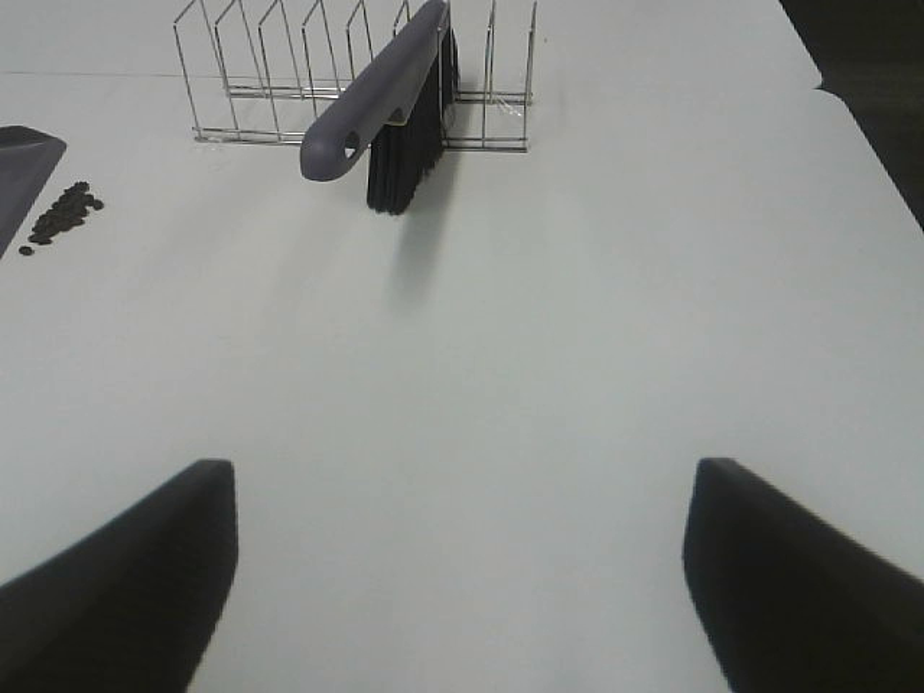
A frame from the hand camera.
Is the brush at (x=383, y=101) on the gripper's right or left side? left
With 30 centimeters more along my pointing direction, would I still be short of the brush at (x=383, y=101)? Write 1 for yes and 0 for no. 1
My hand camera: how far up or down to the brush at (x=383, y=101) from my aim? Report lengths in cm. up 3.8 centimeters
